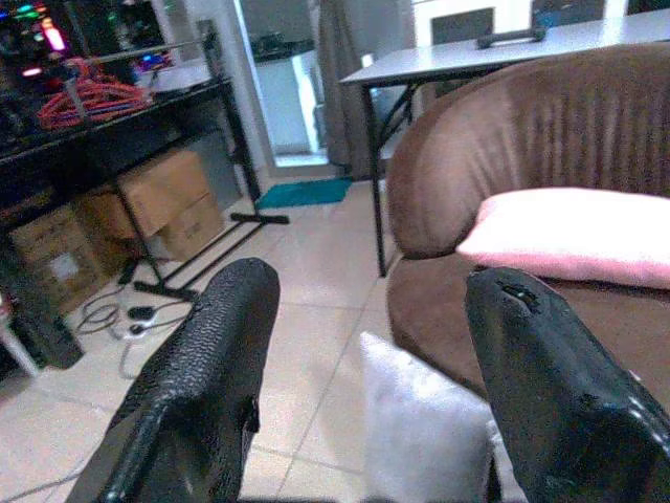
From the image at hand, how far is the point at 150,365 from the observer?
2.55 inches

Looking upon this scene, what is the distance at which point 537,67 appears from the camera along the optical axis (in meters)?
0.972

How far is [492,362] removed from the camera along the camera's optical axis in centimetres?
9.0

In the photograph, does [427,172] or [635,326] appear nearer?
[635,326]

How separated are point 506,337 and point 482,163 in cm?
95.0

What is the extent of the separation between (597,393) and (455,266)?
861mm

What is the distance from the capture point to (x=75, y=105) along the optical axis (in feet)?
4.459

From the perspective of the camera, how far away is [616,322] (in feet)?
2.211

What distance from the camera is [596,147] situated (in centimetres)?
91.3

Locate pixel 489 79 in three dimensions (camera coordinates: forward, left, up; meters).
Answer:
(1.006, -0.352, 0.412)

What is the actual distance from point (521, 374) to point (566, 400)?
0.013 metres

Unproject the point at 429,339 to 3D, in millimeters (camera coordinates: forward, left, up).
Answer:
(773, -161, -158)

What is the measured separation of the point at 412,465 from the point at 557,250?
1.408ft

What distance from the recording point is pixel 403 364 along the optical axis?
0.709 m

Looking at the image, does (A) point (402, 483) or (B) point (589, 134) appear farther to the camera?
(B) point (589, 134)

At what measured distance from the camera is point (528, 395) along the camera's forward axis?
0.074m

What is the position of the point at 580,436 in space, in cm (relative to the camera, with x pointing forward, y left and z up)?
(6.1, -3.4, -2.7)

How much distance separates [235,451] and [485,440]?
2.028 ft

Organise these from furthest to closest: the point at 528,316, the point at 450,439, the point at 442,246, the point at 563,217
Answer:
the point at 442,246
the point at 563,217
the point at 450,439
the point at 528,316

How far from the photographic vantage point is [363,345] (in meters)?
0.780

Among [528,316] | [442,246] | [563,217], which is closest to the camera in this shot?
[528,316]

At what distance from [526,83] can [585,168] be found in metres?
0.235

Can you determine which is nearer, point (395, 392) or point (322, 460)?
point (395, 392)
